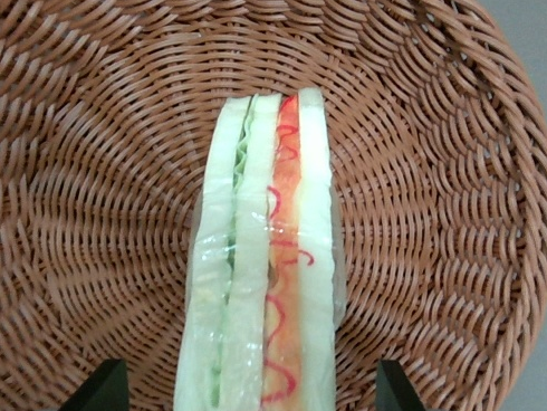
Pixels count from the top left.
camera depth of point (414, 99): 0.216m.
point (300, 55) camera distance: 0.221m.
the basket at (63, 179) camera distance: 0.230m.
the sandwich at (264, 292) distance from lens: 0.140m.
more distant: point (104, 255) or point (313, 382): Point (104, 255).
